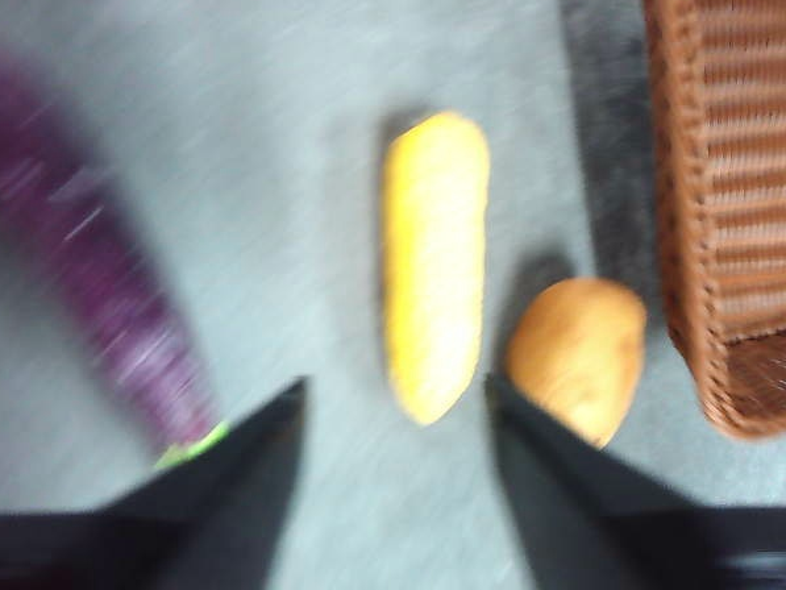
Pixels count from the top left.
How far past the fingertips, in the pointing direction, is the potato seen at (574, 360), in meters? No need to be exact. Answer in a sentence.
The forward offset of the potato seen at (574, 360) from the gripper's fingertips along the gripper's pointing direction is 0.13 m.

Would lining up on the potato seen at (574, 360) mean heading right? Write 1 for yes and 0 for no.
1

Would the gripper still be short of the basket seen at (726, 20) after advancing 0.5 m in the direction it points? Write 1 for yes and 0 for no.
0

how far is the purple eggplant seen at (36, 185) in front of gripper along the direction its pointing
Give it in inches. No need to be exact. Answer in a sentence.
Measured along the approach axis, the fingertips are short of the purple eggplant seen at (36, 185) by 3 in.

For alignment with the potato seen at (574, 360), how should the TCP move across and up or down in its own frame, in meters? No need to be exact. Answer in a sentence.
The sideways and vertical offset from the gripper's axis to the potato seen at (574, 360) is 0.08 m right and 0.06 m down.

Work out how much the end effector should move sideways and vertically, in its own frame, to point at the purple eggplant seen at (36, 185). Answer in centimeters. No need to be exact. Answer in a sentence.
The sideways and vertical offset from the gripper's axis to the purple eggplant seen at (36, 185) is 11 cm left and 3 cm up.

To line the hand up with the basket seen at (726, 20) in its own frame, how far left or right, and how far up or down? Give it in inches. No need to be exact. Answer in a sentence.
To center the basket seen at (726, 20) on the tool axis, the gripper moves 8 in right and 4 in up.

